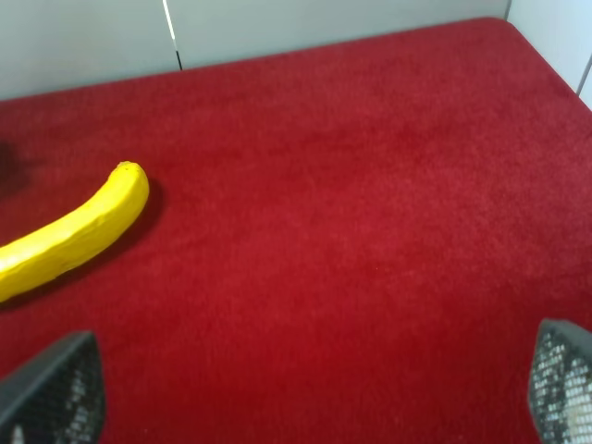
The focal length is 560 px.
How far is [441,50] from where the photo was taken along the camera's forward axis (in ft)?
2.065

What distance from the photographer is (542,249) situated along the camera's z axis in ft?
1.460

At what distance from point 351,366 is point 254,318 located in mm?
81

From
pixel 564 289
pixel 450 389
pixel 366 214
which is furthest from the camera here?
pixel 366 214

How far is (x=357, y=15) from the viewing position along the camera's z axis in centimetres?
64.2

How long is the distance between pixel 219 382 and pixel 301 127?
0.275 meters

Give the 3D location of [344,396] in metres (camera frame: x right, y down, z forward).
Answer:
(0.034, 0.115, 0.377)

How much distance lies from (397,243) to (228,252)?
0.140m

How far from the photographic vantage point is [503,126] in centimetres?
54.2

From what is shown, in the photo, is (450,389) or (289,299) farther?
(289,299)

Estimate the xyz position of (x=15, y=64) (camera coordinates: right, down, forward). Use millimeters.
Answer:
(-302, -174, 609)

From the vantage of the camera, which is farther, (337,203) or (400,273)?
(337,203)

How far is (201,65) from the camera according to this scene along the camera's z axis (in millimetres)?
650

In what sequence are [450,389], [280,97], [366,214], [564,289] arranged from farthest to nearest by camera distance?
[280,97], [366,214], [564,289], [450,389]

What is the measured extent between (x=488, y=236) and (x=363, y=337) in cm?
14.0

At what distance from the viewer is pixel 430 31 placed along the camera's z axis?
0.654 meters

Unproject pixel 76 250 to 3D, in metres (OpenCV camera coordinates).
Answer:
(-0.173, 0.020, 0.445)

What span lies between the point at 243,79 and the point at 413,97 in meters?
0.185

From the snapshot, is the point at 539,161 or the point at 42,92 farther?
the point at 42,92

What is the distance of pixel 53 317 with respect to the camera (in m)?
0.433

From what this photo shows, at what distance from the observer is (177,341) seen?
0.412 m

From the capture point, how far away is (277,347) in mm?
404

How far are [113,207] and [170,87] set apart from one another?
211 millimetres
